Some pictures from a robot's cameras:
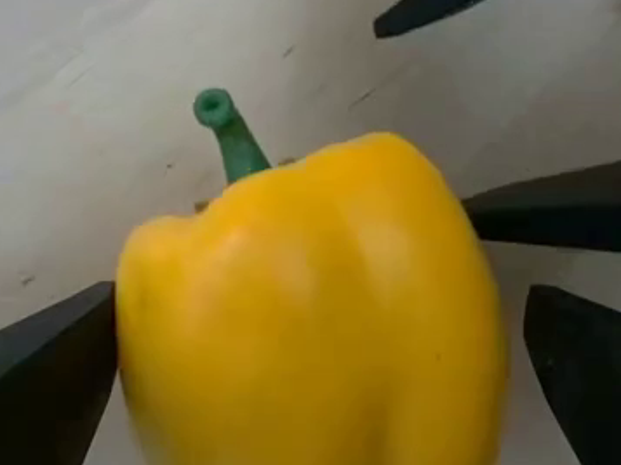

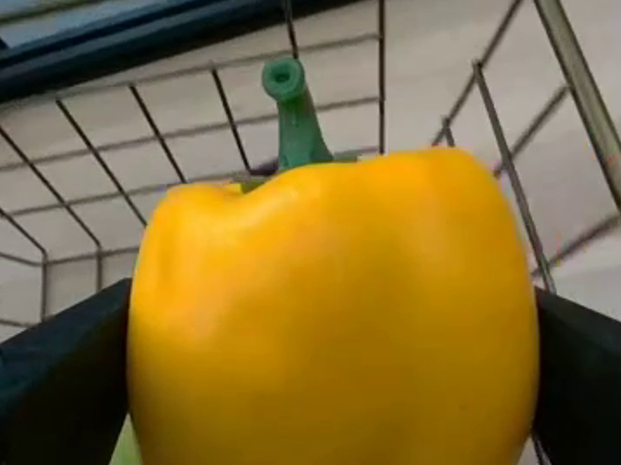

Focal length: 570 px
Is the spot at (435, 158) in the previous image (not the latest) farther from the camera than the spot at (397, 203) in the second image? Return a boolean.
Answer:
True
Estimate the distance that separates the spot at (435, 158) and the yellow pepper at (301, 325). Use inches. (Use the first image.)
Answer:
Around 4.1 inches
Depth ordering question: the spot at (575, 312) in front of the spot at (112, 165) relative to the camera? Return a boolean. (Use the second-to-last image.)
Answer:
True
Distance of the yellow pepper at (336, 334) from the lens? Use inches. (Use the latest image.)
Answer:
Around 3.1 inches
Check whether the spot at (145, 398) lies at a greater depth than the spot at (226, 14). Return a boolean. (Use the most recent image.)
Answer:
False
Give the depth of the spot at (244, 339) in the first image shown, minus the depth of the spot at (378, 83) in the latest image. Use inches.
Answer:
-7.1 inches
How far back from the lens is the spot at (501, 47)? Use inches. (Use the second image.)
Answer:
Around 10.5 inches
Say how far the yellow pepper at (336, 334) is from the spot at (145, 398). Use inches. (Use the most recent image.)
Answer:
Around 1.2 inches
